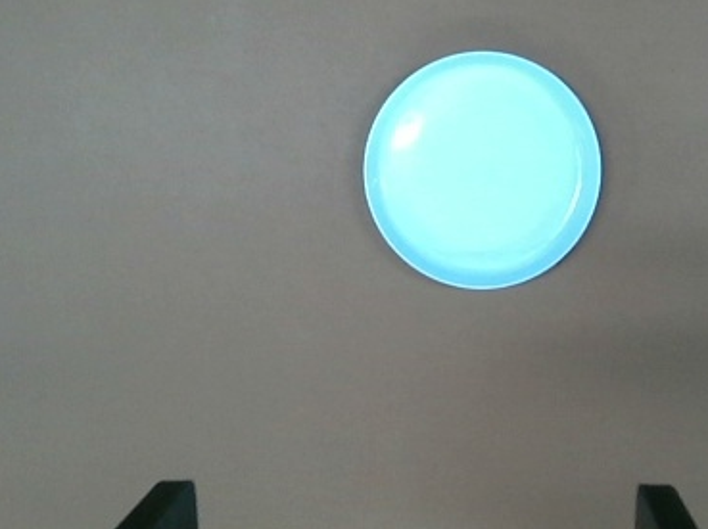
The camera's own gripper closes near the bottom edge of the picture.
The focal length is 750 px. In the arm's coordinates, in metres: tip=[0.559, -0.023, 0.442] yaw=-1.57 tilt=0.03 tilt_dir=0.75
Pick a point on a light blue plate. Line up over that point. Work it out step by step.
Light blue plate: at (484, 156)
Going straight down, the gripper lands at: (461, 288)
Gap right in the picture ≈ 0.019 m
Gap up in the picture ≈ 0.104 m
Picture right, in the arm's axes = (cos(yaw), sin(yaw)) = (cos(-1.57), sin(-1.57)) = (0.001, -1.000)
Picture up, in the arm's axes = (-sin(yaw), cos(yaw)) = (1.000, 0.001)
Move = gap right × picture right + gap up × picture up = 0.019 × (0.001, -1.000) + 0.104 × (1.000, 0.001) = (0.104, -0.019) m
Target = tip + move = (0.559, -0.023) + (0.104, -0.019) = (0.663, -0.042) m
Length of the move = √(0.104² + (-0.019)²) = 0.106 m
Already lined up (within 0.02 m)? 0.106 ≥ 0.02, so no
